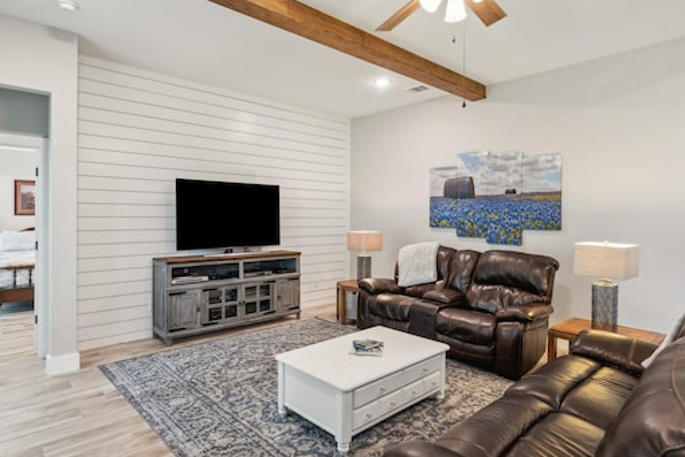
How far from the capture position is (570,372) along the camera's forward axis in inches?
90.0

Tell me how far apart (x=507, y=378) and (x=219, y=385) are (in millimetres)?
2284

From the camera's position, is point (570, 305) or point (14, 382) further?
point (570, 305)

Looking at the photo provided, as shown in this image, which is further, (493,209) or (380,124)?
(380,124)

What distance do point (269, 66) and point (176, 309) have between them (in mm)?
2668

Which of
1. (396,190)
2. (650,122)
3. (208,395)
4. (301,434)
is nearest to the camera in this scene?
(301,434)

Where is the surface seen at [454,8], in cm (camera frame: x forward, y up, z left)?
(231, 128, -65)

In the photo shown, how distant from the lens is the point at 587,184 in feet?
13.3

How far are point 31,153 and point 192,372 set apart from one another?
19.5ft

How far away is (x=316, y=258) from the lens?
19.4 feet

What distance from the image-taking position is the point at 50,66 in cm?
316

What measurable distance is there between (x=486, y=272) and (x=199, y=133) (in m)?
3.53

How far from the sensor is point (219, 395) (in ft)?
9.60

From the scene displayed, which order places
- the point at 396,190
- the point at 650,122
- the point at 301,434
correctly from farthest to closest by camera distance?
the point at 396,190 > the point at 650,122 > the point at 301,434

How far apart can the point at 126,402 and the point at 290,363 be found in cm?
129

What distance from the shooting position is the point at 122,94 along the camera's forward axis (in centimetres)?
394

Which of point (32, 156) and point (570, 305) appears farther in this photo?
point (32, 156)

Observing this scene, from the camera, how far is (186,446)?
7.62ft

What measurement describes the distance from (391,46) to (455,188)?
206cm

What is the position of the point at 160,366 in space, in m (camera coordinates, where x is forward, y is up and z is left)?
(3.44, -1.19, 1.58)

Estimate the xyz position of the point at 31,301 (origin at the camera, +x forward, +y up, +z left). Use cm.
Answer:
(551, -103, 442)

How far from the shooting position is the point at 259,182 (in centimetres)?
520

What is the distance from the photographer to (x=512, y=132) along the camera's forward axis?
452 centimetres
